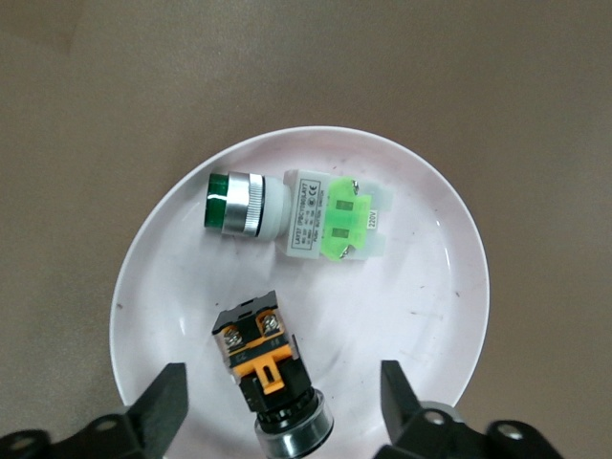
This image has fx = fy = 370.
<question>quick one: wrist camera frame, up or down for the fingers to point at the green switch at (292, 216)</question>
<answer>up</answer>
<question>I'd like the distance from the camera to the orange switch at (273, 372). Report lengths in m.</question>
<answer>0.149 meters</answer>
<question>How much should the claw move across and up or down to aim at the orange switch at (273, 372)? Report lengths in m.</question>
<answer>left by 0.004 meters; up by 0.008 meters</answer>
